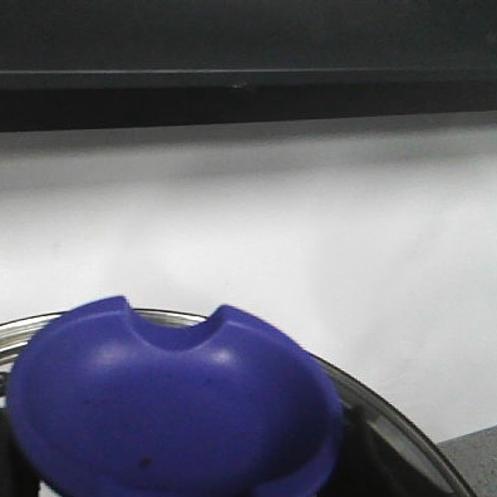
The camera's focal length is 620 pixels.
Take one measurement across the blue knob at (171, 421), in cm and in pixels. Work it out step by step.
Real size ≈ 5.5 cm
Edge pixels: (7, 409), (340, 434)
Apparent size = √((340 - 7)² + (434 - 409)²) = 334 px
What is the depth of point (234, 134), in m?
0.334
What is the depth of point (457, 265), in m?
0.453
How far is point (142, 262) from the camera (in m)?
0.343
